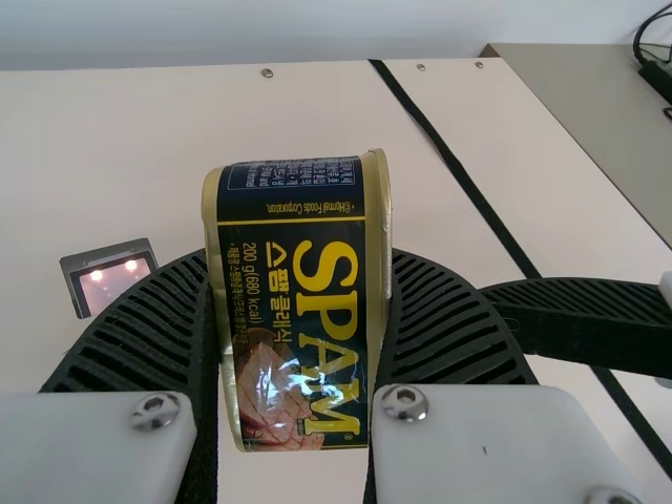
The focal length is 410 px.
The estimated distance from the can @ (299, 305) to the point at (273, 360) is 1.8 cm.
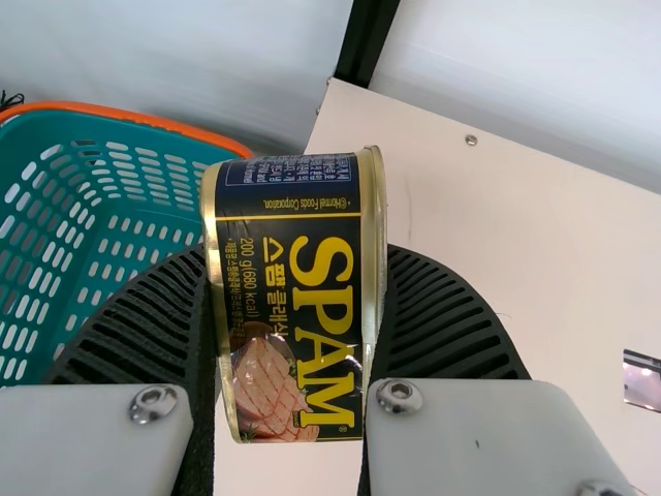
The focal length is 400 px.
The estimated distance from the can @ (289, 300) to the point at (32, 229) is 46.5 cm.
